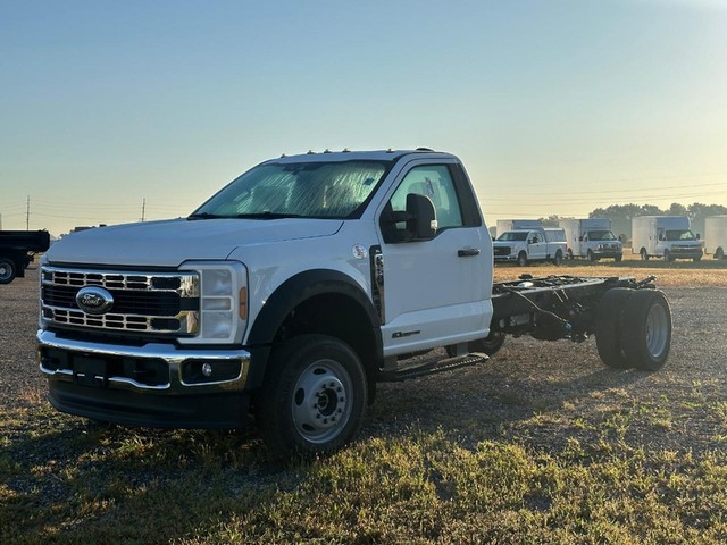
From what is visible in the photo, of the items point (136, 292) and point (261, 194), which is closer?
point (136, 292)

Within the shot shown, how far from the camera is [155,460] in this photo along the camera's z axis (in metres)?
5.74

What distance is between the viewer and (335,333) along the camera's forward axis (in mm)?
6234

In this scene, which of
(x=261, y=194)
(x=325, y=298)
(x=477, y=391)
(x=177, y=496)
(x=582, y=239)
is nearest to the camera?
(x=177, y=496)

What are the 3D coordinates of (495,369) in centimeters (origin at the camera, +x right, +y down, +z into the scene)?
(151, 111, 953)

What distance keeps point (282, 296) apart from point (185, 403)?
2.97 feet

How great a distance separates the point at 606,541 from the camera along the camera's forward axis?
164 inches

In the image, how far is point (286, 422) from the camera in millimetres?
5395

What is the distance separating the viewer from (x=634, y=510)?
15.0 ft

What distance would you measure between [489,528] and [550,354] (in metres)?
6.60

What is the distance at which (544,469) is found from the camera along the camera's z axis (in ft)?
17.3

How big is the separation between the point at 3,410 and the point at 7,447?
1.29 meters

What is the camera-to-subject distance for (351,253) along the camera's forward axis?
19.7 feet

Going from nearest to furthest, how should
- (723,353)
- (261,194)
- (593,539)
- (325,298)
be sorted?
(593,539), (325,298), (261,194), (723,353)

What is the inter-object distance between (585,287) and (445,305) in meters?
3.49

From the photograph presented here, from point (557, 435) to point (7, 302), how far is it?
15585 mm

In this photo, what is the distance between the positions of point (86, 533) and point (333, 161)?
12.4 feet

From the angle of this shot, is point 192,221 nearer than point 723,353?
Yes

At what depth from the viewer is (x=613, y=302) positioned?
372 inches

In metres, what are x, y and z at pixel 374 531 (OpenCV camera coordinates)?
(0.06, 1.33, 4.28)

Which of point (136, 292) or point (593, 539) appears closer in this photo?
point (593, 539)

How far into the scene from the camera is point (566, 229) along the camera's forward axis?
5184 centimetres

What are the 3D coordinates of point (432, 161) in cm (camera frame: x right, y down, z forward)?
(59, -95, 712)
